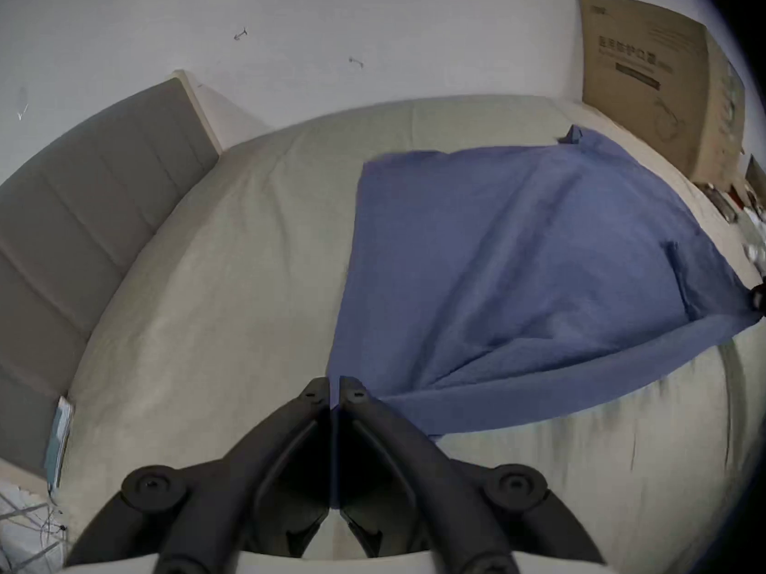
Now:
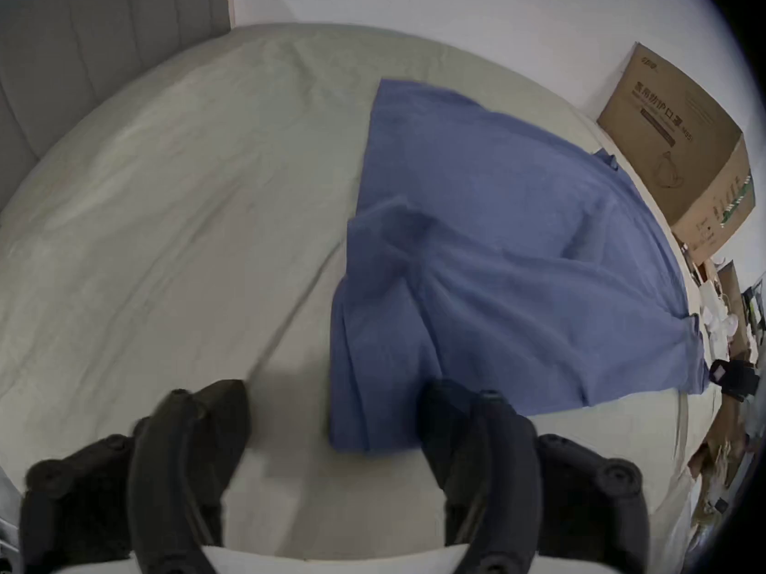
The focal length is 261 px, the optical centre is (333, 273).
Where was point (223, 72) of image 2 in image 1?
[219, 238]
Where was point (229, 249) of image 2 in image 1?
hidden
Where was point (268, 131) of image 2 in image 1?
[264, 327]
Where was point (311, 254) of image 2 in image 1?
hidden
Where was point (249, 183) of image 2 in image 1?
[259, 390]
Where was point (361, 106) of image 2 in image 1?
[336, 265]
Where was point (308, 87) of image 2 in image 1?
[289, 251]
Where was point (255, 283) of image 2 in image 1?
hidden
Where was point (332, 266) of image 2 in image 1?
hidden
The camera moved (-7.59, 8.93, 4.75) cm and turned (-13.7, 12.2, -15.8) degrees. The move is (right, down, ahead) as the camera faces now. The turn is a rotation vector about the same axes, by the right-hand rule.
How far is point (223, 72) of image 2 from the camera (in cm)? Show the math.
Same point in image 1: (219, 238)
Lens distortion: too large to triangulate
Estimated depth ≈ 29.3 cm
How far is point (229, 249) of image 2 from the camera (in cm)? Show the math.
Same point in image 1: hidden, so can't triangulate
Estimated depth ≈ 13.9 cm
